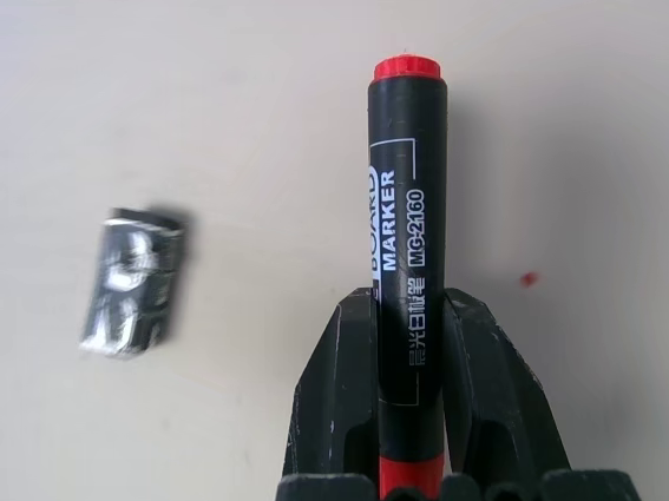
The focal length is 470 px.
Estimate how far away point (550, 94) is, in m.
0.15
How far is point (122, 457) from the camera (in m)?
0.15
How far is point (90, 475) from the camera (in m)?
0.15
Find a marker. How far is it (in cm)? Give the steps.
Pixel: (407, 96)
Opposite edges: (373, 277), (443, 277)
Apparent size = 443 − 373 = 70 px
Physical size ≈ 1.7 cm
Distance = focal length × physical size / apparent size = 470 × 1.7 / 70 = 11.4 cm
